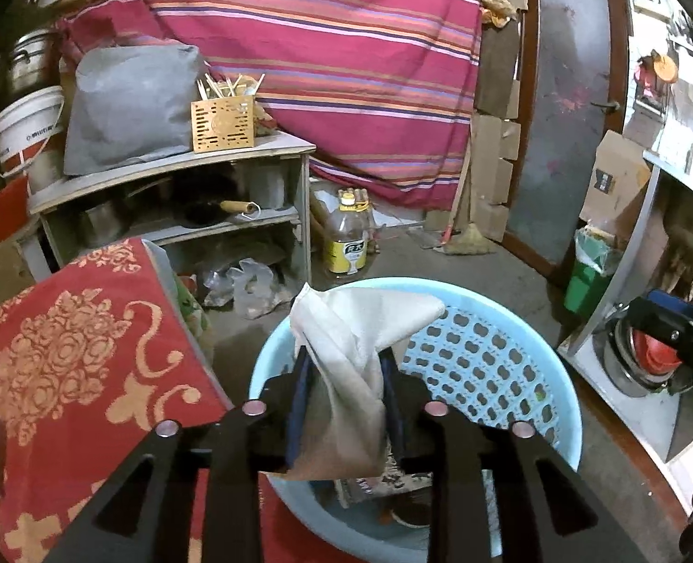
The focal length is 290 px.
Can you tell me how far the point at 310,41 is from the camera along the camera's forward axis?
74.4 cm

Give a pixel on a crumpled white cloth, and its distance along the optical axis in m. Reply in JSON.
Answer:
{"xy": [354, 341], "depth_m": 0.108}

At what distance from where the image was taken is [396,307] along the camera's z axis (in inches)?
4.69

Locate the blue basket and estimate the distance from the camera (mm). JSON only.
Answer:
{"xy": [565, 435], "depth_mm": 150}

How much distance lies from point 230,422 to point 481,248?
1525 mm

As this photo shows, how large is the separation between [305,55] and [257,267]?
2.454 ft

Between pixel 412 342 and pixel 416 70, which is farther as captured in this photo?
pixel 416 70

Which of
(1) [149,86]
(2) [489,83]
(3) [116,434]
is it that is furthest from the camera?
(2) [489,83]

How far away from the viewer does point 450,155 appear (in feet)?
4.306

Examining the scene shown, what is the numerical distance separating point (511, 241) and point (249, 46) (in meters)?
1.532

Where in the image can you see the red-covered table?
(76, 360)

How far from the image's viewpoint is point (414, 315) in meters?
0.115

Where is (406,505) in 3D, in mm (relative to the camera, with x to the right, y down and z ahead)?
(69, 252, 250)

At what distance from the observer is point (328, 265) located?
1095mm

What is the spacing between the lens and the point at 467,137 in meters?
1.297

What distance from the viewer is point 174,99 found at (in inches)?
19.76

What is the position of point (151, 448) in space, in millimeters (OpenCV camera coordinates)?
(-49, 42, 52)

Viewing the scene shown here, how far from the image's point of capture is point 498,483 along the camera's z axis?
0.174 feet

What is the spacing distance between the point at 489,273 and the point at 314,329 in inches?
52.83
